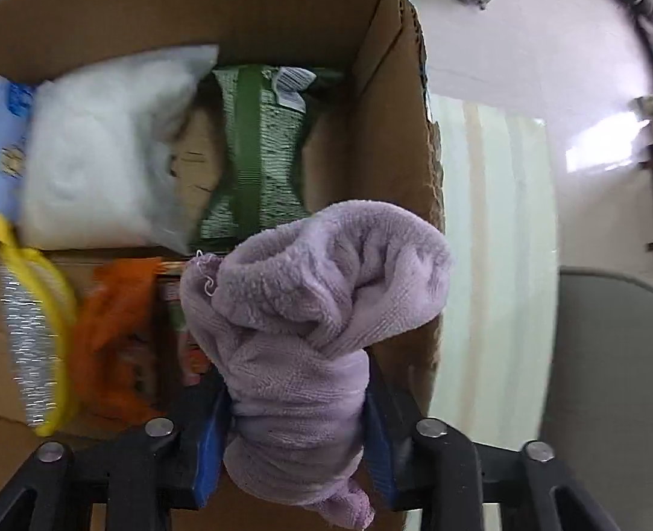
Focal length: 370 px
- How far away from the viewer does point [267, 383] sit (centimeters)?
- 8.5 centimeters
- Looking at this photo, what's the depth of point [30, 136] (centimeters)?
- 14.0 centimeters
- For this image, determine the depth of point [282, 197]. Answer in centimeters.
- 16.2 centimeters
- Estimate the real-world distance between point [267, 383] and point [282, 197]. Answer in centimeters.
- 9.7 centimeters
